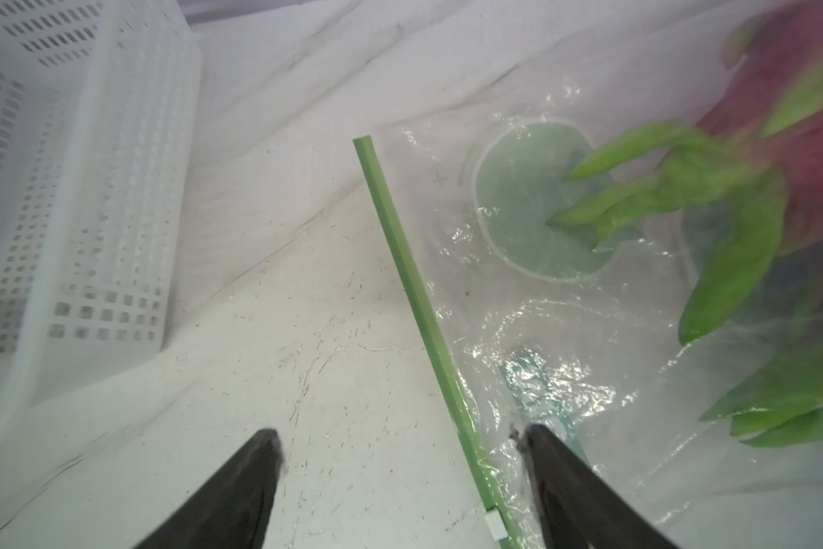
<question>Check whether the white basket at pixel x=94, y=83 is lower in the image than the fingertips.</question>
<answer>no</answer>
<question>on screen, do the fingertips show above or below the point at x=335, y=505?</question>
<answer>above</answer>
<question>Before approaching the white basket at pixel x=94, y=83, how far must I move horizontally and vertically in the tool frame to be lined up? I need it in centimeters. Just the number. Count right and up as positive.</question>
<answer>-17, 10</answer>
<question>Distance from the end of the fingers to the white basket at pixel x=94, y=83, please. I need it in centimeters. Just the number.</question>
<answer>23</answer>
